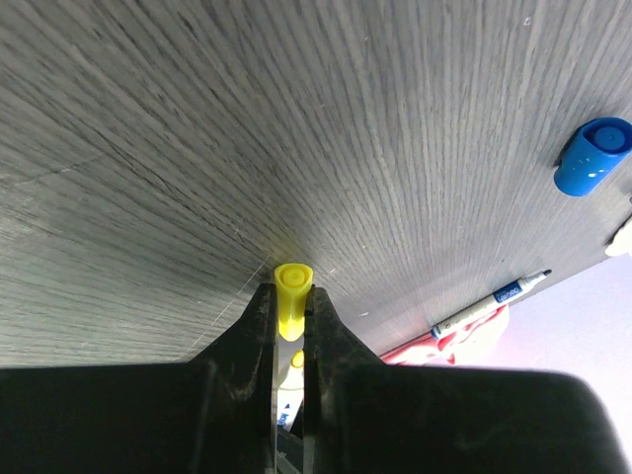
Who's farther from the camera here, the surface at 497,192 or the surface at 618,48? Format: JSON
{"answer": "surface at 497,192"}
What's the distance from my viewpoint to the yellow pen cap at 292,293, in cm? Round it. Format: JSON
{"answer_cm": 13}
Could you work out the distance between the yellow pen cap at 292,293 and the surface at 195,194, in cm? Round it. Format: JSON
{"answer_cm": 5}
